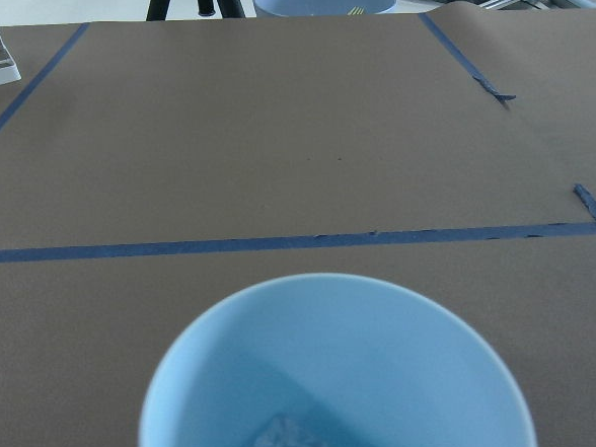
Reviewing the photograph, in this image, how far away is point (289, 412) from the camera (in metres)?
0.167

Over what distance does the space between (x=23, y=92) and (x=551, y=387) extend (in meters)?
0.448

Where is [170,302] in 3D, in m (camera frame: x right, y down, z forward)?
(-0.062, 0.039, 0.230)

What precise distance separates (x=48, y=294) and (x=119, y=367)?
0.063 metres

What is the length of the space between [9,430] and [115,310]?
0.210 ft

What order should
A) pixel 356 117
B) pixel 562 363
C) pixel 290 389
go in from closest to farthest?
1. pixel 290 389
2. pixel 562 363
3. pixel 356 117

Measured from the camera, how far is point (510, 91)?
40.7 centimetres

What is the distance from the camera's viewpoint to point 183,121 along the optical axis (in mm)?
370

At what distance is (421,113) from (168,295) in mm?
250

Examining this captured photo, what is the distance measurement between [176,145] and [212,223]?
0.096 meters

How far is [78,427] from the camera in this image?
0.182 meters

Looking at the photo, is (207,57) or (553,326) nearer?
(553,326)

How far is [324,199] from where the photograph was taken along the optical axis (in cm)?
29.2

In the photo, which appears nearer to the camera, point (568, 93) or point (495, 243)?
point (495, 243)

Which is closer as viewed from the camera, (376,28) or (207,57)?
(207,57)

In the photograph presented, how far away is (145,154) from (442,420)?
10.49 inches

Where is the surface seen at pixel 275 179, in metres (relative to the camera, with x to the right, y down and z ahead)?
(-0.015, -0.029, 0.309)

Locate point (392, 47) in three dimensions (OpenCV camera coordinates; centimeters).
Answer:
(9.8, -18.3, 48.9)

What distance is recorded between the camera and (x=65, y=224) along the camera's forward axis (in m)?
0.275

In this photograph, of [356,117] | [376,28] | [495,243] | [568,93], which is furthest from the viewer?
[376,28]

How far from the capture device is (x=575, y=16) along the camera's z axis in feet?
1.845

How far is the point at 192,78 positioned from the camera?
432 millimetres

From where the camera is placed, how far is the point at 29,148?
34.1 cm
